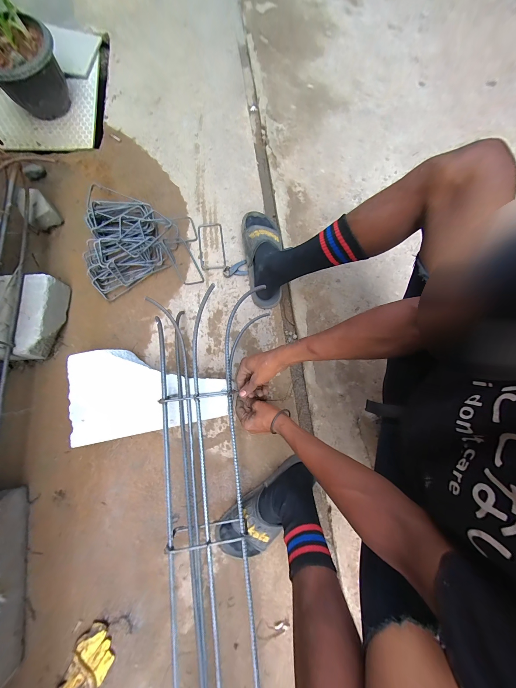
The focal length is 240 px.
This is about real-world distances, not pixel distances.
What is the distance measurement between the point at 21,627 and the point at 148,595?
9.76 inches

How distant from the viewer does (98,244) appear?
2.061 ft

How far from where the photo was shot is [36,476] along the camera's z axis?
55.3cm

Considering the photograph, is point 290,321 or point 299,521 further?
point 290,321

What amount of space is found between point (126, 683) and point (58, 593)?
22.5cm

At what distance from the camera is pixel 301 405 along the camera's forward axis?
62.9 centimetres

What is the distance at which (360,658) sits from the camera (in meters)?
0.274

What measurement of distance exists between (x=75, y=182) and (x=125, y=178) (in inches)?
6.55

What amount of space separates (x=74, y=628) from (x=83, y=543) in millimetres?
150

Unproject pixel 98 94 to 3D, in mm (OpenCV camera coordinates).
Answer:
(-567, -885, 837)

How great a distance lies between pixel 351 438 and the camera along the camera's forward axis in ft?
1.961

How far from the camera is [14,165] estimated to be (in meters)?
0.624

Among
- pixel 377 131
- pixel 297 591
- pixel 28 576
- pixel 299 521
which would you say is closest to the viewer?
pixel 297 591

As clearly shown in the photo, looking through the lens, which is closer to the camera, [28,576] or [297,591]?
[297,591]

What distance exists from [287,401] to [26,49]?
4.224 feet

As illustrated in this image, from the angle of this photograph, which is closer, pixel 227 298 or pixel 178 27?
pixel 227 298

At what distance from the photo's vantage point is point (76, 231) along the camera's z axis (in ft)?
2.394

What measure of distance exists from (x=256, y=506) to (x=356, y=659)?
25.7cm

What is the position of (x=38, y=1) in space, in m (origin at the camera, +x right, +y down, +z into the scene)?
(-0.950, -1.481, 1.021)

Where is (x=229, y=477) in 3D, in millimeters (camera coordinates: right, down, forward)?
(-69, 324, 575)

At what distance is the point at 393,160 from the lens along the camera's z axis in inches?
31.80

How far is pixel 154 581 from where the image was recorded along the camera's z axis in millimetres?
520

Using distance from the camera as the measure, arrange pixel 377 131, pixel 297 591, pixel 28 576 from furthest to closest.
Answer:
1. pixel 377 131
2. pixel 28 576
3. pixel 297 591
